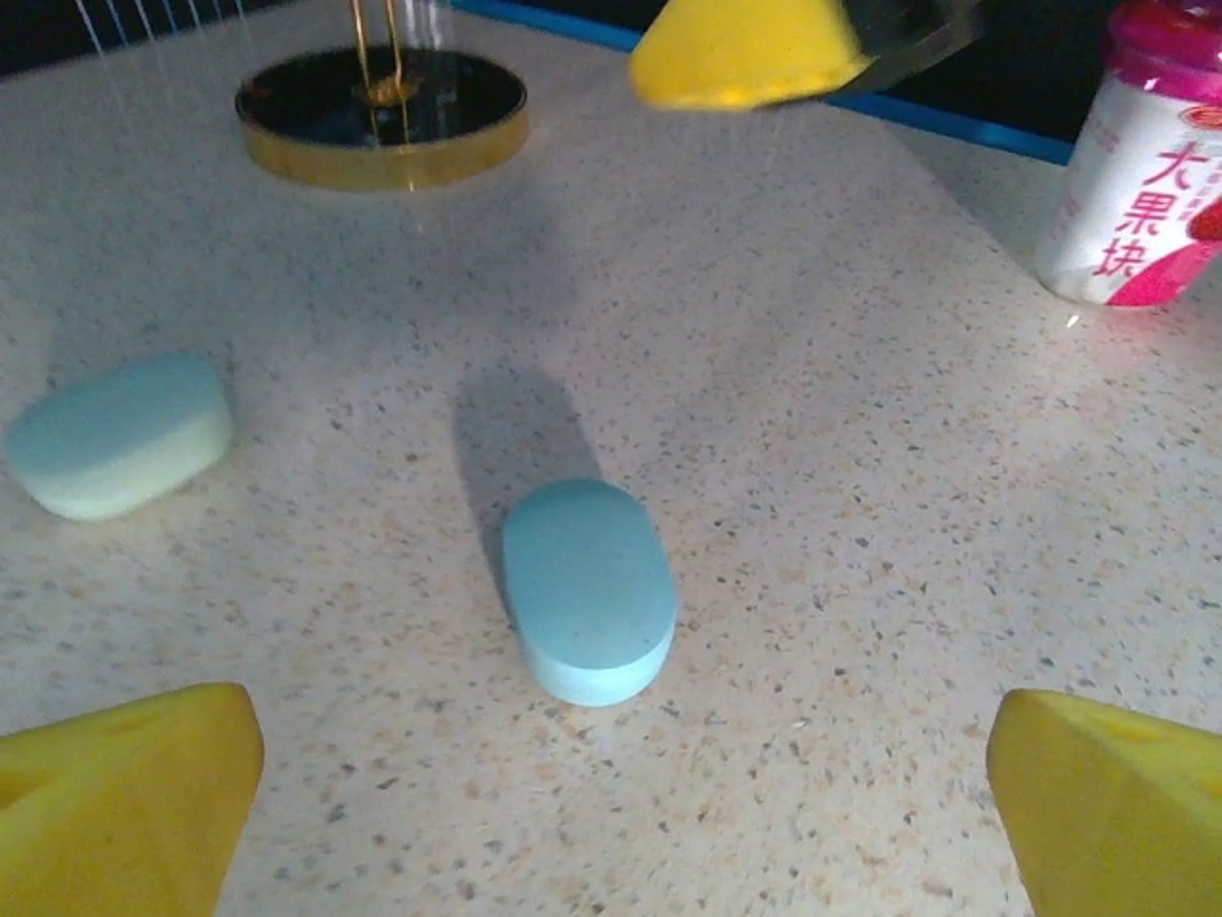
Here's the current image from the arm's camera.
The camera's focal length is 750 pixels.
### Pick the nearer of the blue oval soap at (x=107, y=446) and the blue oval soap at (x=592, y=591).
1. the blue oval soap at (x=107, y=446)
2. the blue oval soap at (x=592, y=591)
2. the blue oval soap at (x=592, y=591)

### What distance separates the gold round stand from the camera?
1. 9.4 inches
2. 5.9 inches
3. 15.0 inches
3. 15.0 inches

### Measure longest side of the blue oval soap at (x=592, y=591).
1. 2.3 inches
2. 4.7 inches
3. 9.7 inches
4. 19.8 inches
1. 2.3 inches

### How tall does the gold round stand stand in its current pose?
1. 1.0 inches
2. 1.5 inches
1. 1.0 inches

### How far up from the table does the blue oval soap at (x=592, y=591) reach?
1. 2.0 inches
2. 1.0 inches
2. 1.0 inches

